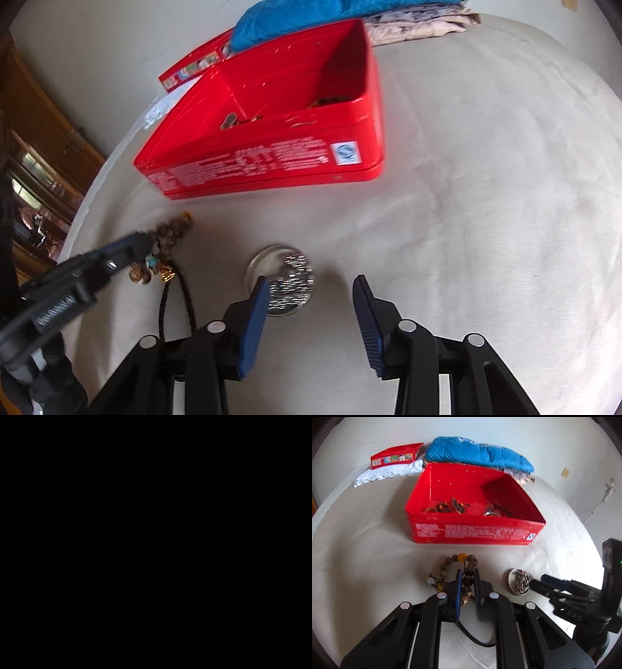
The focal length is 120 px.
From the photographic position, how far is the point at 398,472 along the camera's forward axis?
321 mm

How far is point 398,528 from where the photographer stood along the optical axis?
0.202 m

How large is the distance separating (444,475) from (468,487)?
8.0 centimetres

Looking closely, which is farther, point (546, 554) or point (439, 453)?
point (439, 453)

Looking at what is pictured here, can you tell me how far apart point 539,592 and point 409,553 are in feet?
0.686

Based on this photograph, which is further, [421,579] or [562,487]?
[562,487]

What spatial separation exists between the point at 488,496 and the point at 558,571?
27.8cm

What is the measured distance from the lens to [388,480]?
0.305 m

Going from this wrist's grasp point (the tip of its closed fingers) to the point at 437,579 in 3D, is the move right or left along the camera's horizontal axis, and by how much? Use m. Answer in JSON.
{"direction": "left", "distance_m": 0.042}

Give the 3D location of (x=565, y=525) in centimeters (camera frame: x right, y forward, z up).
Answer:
(38.2, 34.5, 7.3)

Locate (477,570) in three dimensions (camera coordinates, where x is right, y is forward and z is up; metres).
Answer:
(0.010, 0.116, -0.026)

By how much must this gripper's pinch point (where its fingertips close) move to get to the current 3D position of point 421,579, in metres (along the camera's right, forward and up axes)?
(-0.067, 0.028, -0.017)

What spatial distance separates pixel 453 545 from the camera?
20.3 cm

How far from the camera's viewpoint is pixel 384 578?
0.145 meters

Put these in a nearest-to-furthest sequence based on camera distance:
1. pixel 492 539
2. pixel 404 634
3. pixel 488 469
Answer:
1. pixel 404 634
2. pixel 492 539
3. pixel 488 469

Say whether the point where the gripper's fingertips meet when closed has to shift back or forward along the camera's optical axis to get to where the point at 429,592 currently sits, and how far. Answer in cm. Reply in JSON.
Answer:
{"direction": "forward", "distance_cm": 2.1}

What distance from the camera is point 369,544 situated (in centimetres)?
16.8

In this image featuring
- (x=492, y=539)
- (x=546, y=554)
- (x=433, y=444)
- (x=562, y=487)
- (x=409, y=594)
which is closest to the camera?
(x=409, y=594)

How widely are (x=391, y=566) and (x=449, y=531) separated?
0.359ft

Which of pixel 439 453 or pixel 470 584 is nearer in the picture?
pixel 470 584

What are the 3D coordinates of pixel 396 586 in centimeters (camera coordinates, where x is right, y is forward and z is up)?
(-10.4, 14.3, -6.2)

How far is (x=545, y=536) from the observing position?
0.270 meters

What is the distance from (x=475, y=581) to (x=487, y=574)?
0.091m

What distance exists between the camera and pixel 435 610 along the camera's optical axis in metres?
0.063

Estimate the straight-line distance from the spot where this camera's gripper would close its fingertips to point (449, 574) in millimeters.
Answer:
51

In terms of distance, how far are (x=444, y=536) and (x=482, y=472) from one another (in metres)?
0.249

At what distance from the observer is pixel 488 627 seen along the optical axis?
135 mm
